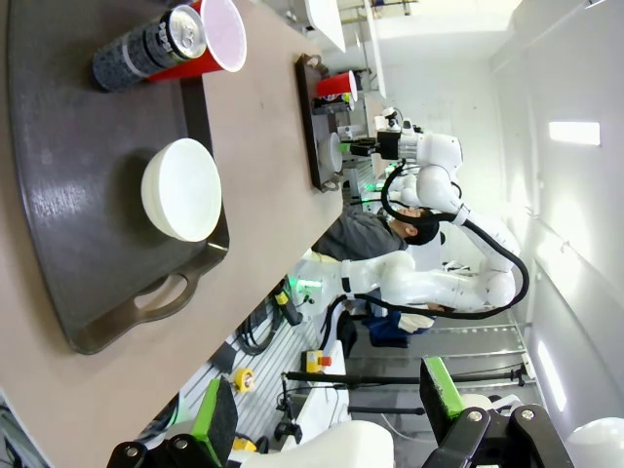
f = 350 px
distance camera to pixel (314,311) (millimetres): 1204
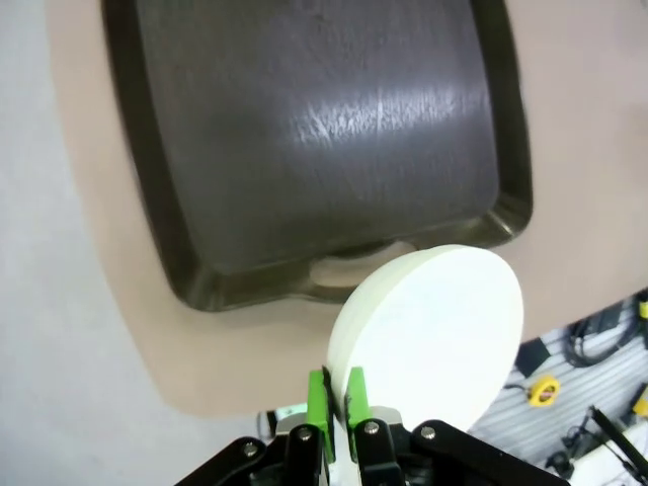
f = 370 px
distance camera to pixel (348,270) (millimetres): 285
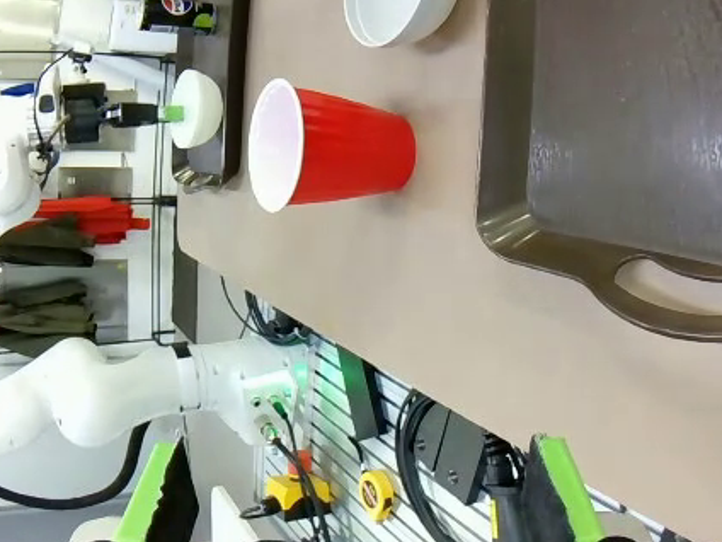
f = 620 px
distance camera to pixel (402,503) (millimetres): 758
